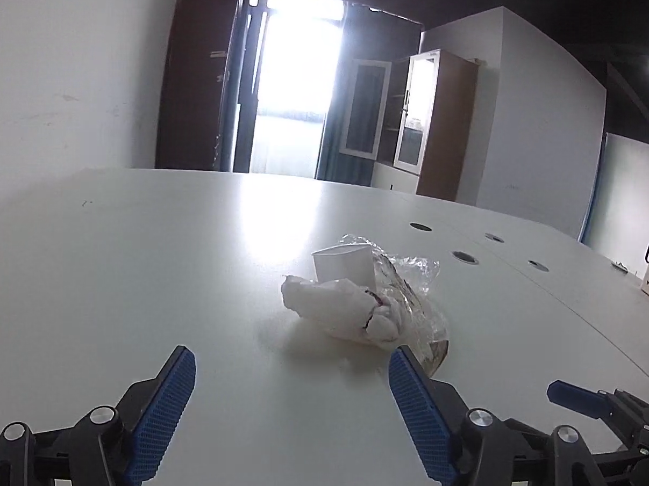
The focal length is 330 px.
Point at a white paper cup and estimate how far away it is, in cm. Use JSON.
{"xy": [342, 262], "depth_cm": 33.8}
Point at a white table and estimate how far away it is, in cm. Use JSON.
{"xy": [72, 290], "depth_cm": 32.9}
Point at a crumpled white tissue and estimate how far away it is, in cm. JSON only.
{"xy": [335, 304], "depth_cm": 30.3}
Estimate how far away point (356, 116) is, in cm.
305.2
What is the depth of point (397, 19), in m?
2.652
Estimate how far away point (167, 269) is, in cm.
41.0
